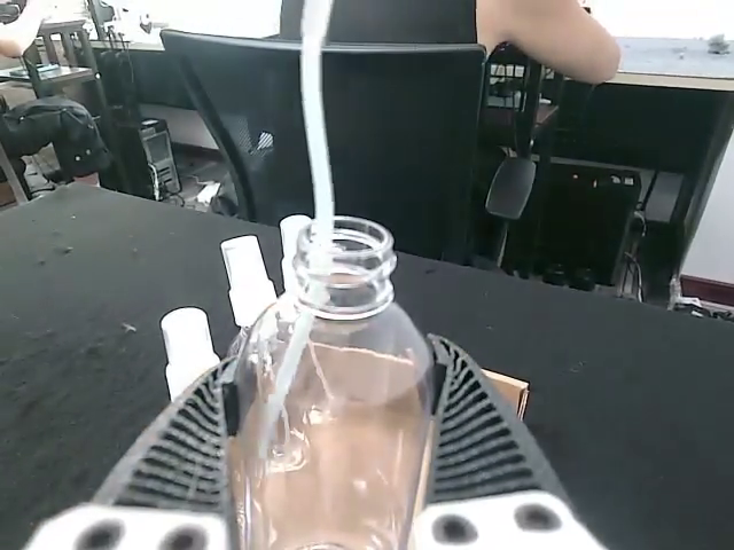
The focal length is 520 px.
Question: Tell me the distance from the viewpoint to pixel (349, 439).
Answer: 0.114 meters.

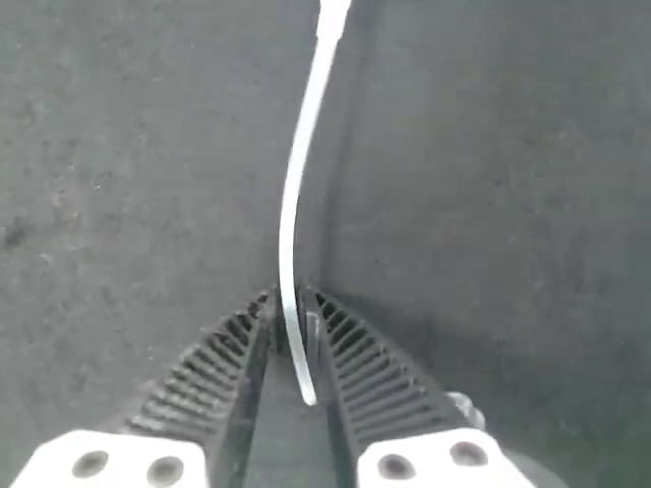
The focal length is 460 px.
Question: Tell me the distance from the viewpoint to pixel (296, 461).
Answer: 0.124 meters.

